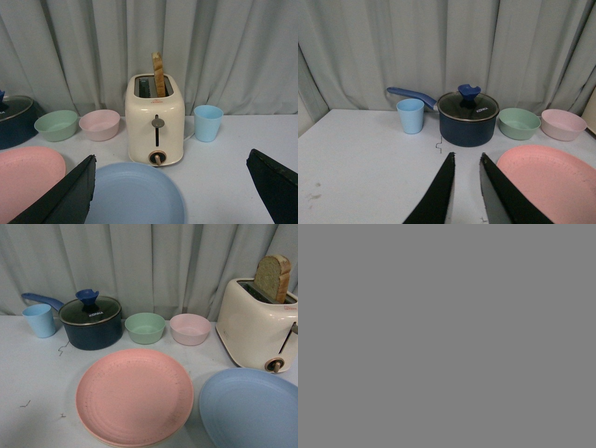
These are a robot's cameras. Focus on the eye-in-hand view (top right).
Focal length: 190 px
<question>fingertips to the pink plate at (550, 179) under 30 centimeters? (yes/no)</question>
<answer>no</answer>
